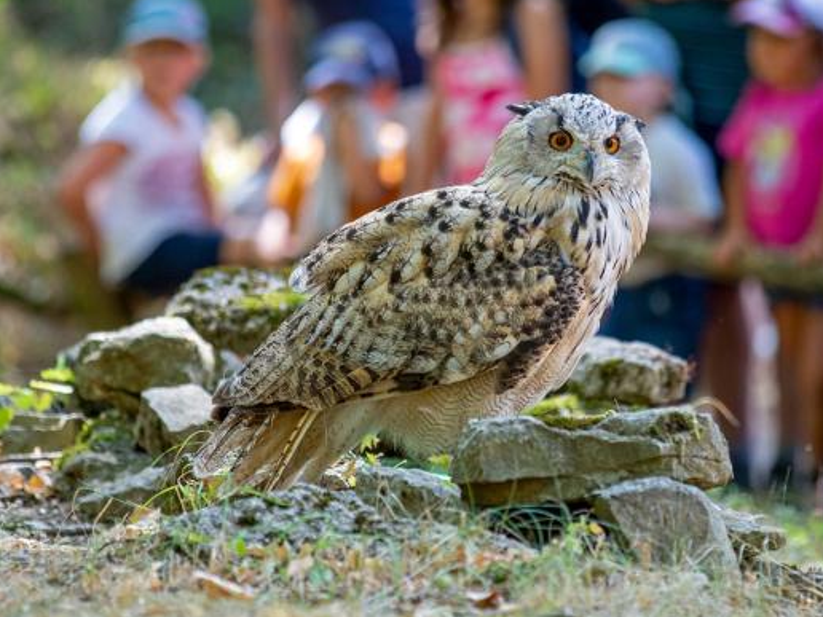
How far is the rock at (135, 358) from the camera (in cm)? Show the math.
Edges: (74, 386), (213, 348)
Physical size ≈ 41.4 cm
Size in pixels = √((213 - 74)² + (386 - 348)²) = 144 px
Focal length ≈ 4170 px
Distance from the camera = focal length × physical size / size in pixels = 4170 × 41.4 / 144 = 1198.9 cm
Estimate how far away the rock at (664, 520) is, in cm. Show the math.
Edges: (593, 510), (728, 532)
Physical size ≈ 30.3 cm
Size in pixels = √((728 - 593)² + (532 - 510)²) = 137 px
Distance from the camera = focal length × physical size / size in pixels = 4170 × 30.3 / 137 = 922.3 cm
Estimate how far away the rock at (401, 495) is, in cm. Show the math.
Edges: (321, 481), (462, 500)
Physical size ≈ 32.2 cm
Size in pixels = √((462 - 321)² + (500 - 481)²) = 142 px
Distance from the camera = focal length × physical size / size in pixels = 4170 × 32.2 / 142 = 945.6 cm
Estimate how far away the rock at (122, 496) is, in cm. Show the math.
Edges: (75, 510), (170, 473)
Physical size ≈ 26.5 cm
Size in pixels = √((170 - 75)² + (510 - 473)²) = 102 px
Distance from the camera = focal length × physical size / size in pixels = 4170 × 26.5 / 102 = 1083.4 cm
